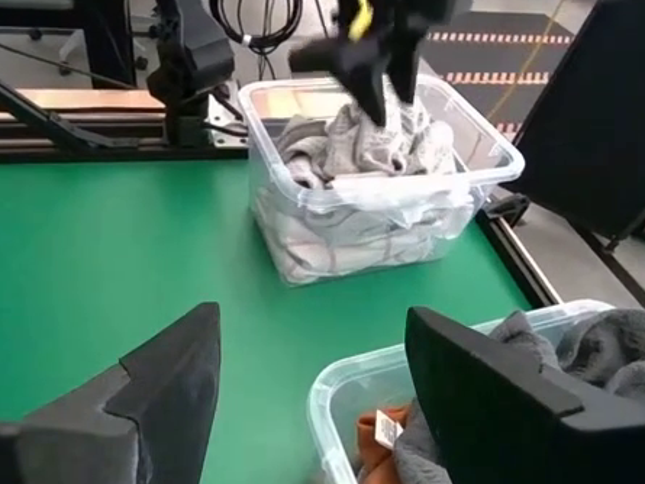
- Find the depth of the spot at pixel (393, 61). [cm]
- It's 45.0 centimetres away.
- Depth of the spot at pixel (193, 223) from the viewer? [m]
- Roughly 0.543 metres.
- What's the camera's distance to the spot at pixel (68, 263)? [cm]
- Roughly 46.9 centimetres.
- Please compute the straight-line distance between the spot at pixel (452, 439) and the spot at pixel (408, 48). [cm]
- Roughly 40.9 centimetres in a straight line.
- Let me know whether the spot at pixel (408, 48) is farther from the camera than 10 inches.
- yes
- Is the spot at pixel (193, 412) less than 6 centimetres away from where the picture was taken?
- no
